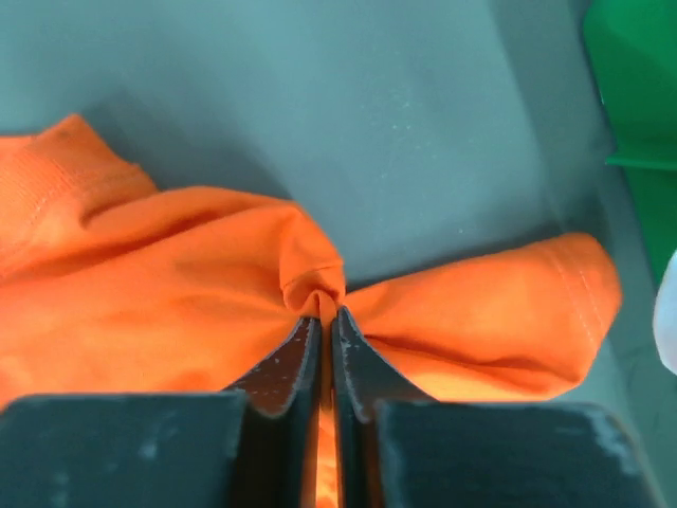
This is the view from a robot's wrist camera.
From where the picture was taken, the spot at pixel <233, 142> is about 5.6 inches away.
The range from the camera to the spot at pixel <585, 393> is 7.4 inches.
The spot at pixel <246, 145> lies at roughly 5.7 inches from the camera.
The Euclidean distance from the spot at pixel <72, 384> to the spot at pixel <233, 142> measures 4.0 inches.
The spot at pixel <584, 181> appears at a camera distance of 6.3 inches.
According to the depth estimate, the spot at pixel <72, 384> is 5.6 inches from the camera.
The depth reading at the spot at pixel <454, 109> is 5.8 inches.
